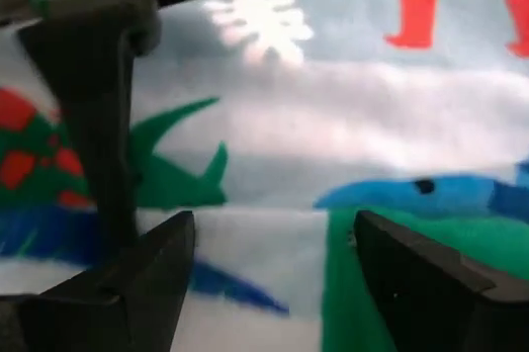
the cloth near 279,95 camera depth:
5.6 inches
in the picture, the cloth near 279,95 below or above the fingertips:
above
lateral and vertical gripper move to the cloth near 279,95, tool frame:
right 0.1 inches, up 1.4 inches
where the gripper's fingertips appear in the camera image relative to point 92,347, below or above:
above
